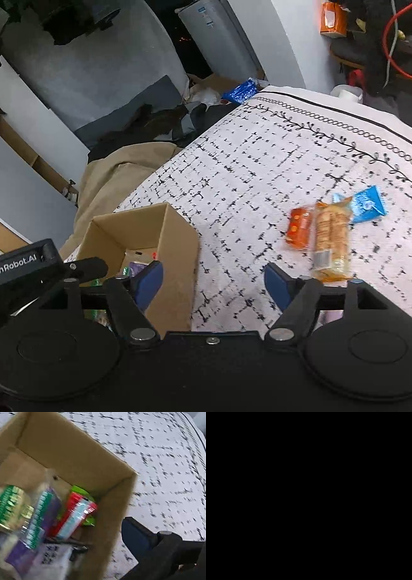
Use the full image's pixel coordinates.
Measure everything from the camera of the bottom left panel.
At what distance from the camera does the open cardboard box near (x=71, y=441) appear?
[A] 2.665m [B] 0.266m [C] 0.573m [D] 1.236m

[B]

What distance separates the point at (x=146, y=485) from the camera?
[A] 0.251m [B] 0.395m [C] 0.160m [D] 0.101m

[B]

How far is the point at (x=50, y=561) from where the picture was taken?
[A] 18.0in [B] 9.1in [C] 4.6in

[B]

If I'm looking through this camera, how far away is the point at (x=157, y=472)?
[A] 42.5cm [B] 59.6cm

[A]

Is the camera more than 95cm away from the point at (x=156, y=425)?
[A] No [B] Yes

[A]

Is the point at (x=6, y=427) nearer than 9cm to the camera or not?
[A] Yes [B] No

[B]

